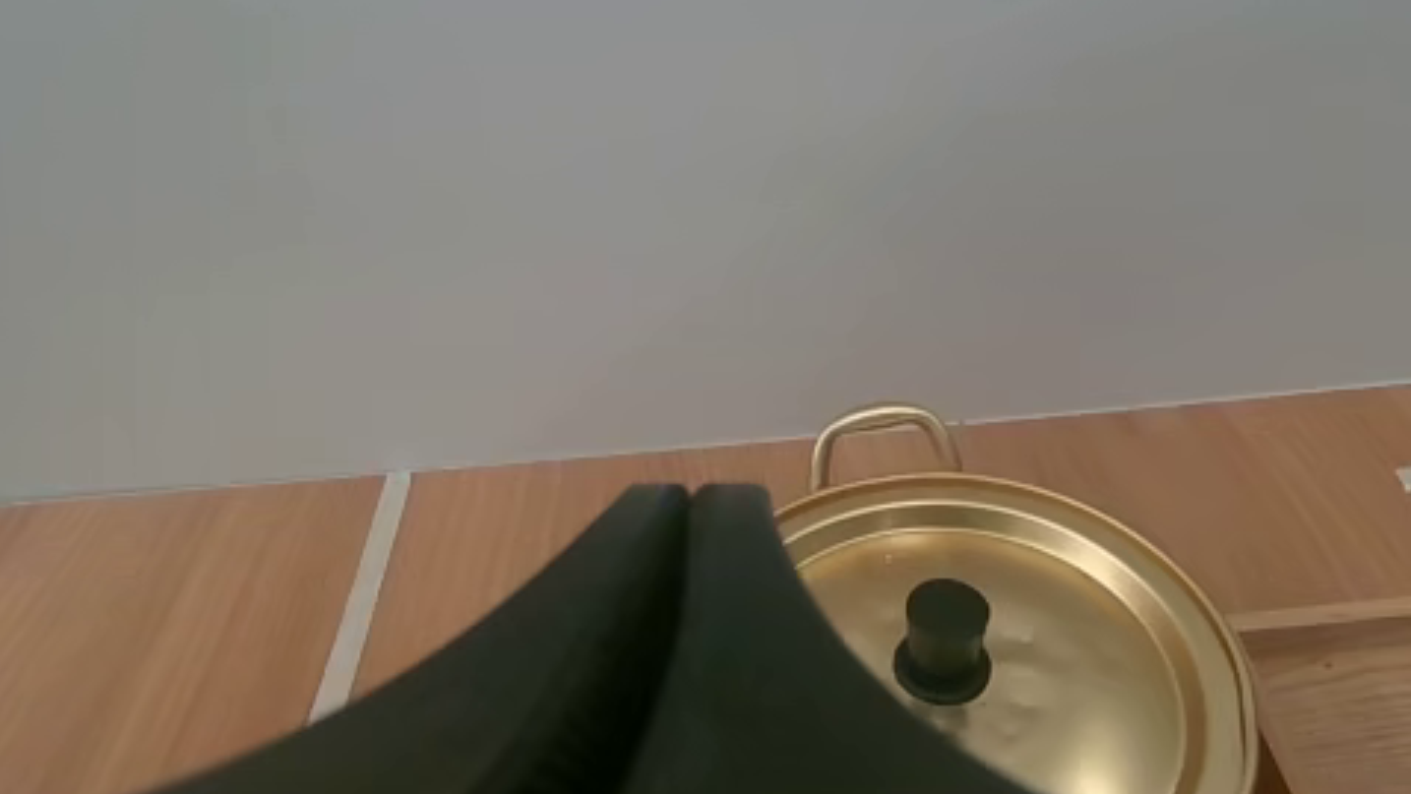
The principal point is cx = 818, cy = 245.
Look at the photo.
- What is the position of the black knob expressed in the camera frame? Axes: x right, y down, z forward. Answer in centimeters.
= [3.6, 11.7, 31.8]
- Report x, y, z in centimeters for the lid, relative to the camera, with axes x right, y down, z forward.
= [6.0, 11.1, 34.4]
